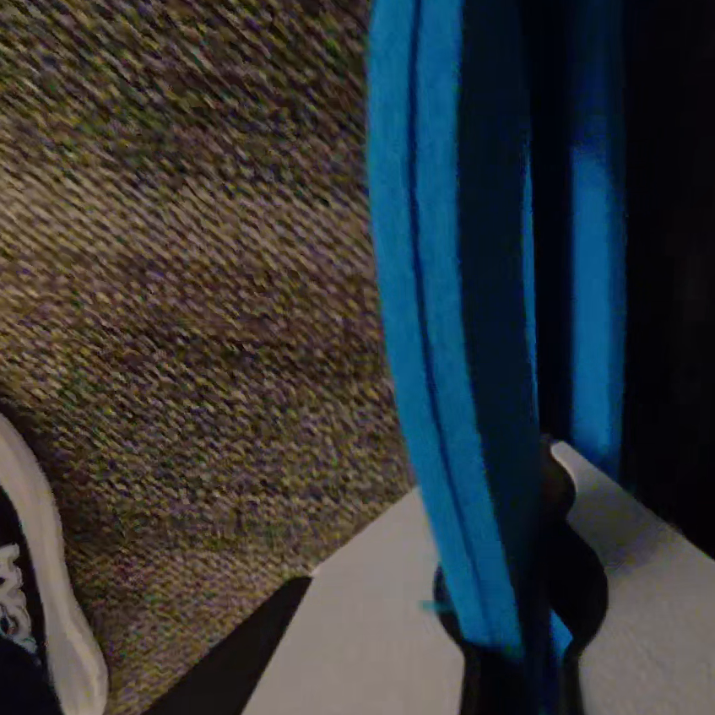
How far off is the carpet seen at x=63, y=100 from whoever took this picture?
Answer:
440 millimeters or so.
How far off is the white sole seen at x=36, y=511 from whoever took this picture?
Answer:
489 millimeters or so.
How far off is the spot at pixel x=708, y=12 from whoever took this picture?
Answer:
91 millimeters or so.
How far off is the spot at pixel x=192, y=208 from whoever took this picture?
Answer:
436 millimeters or so.
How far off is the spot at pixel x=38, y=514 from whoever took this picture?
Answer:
489 millimeters or so.
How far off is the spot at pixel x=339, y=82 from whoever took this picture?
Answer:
402 millimeters or so.
